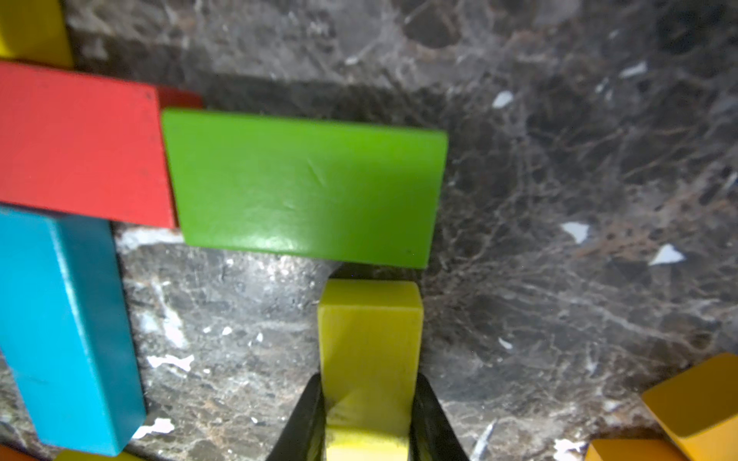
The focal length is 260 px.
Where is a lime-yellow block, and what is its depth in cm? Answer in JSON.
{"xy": [369, 330], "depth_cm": 7.2}
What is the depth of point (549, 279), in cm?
7.9
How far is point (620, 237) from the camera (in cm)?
7.3
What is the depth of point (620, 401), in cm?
9.4
